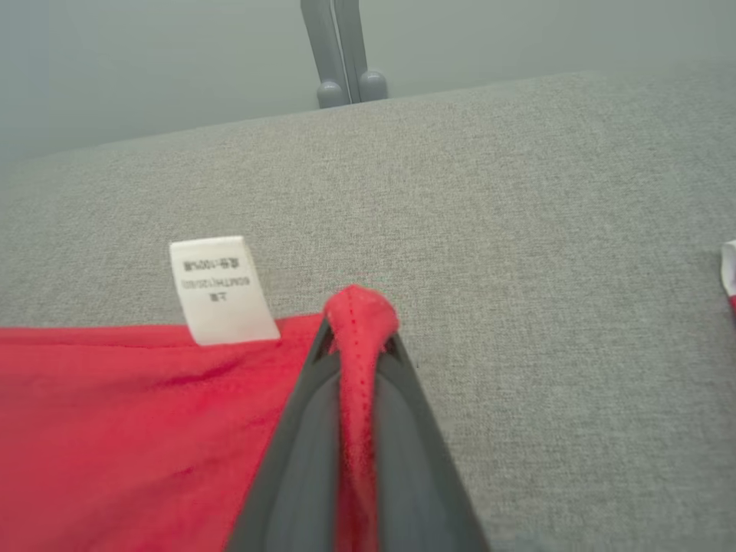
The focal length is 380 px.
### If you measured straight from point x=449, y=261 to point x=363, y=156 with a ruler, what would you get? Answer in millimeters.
approx. 104 mm

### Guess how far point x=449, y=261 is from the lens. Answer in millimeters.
approx. 193 mm

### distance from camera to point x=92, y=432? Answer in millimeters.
approx. 147 mm

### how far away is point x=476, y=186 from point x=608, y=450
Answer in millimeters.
approx. 142 mm

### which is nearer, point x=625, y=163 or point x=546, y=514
point x=546, y=514

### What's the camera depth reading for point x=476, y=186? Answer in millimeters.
approx. 221 mm

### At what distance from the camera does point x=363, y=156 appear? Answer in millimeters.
approx. 253 mm

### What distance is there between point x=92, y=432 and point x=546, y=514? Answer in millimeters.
approx. 176 mm

